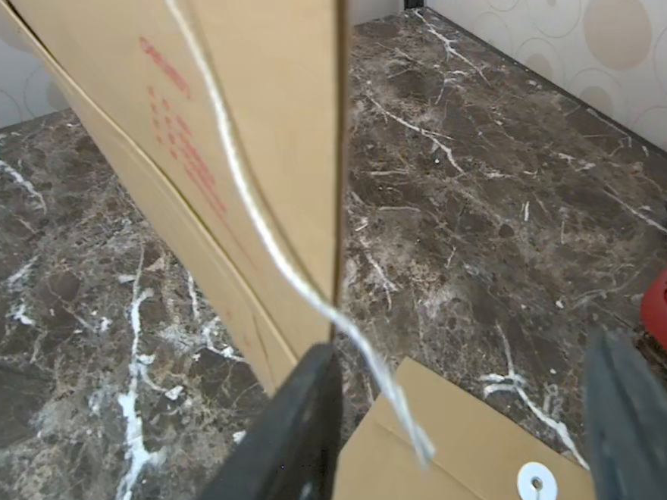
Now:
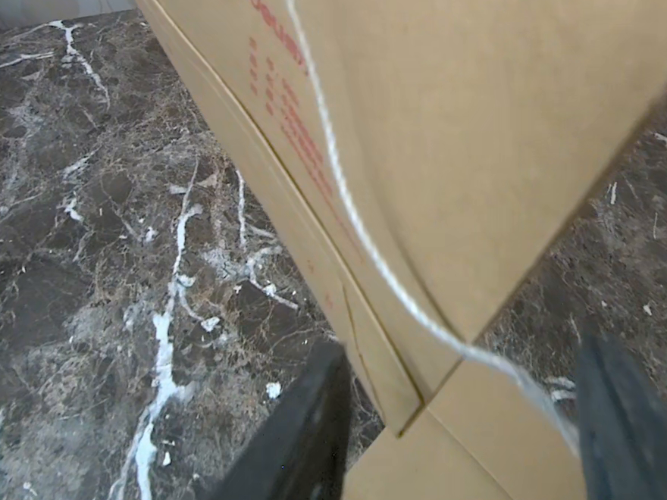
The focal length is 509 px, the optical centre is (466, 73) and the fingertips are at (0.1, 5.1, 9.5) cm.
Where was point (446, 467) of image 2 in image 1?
[401, 468]
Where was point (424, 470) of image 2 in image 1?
[379, 474]
